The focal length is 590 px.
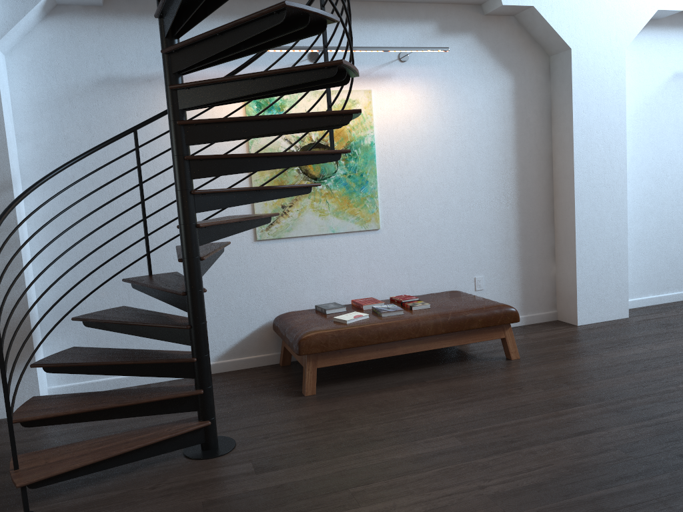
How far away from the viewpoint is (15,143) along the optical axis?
4272mm

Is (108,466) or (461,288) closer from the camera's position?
(108,466)

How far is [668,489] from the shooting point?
2.66 metres

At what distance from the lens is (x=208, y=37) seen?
2.85 m

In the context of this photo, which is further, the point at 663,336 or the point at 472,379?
the point at 663,336

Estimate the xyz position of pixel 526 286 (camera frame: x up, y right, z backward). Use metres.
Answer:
(-0.29, 1.79, -5.73)

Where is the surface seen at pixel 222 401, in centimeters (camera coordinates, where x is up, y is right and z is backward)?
(-103, -85, -420)

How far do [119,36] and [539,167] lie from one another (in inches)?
152

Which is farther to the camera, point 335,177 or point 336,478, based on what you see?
point 335,177

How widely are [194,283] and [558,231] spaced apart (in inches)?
151

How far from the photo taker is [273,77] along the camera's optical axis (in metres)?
2.96

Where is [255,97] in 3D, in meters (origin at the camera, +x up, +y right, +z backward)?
(0.85, -0.47, -3.19)

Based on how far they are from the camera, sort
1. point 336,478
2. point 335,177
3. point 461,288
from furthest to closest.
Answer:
1. point 461,288
2. point 335,177
3. point 336,478

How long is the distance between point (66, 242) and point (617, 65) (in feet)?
16.5

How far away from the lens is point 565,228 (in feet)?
18.4

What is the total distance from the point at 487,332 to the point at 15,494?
3306mm

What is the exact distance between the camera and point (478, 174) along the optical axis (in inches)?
215

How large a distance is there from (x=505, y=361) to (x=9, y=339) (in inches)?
144

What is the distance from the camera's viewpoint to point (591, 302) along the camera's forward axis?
5.61m

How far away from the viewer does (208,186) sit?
4729 millimetres

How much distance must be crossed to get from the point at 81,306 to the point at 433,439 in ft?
9.34

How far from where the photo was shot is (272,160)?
3425 mm

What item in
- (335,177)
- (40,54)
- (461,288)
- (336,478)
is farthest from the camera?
(461,288)
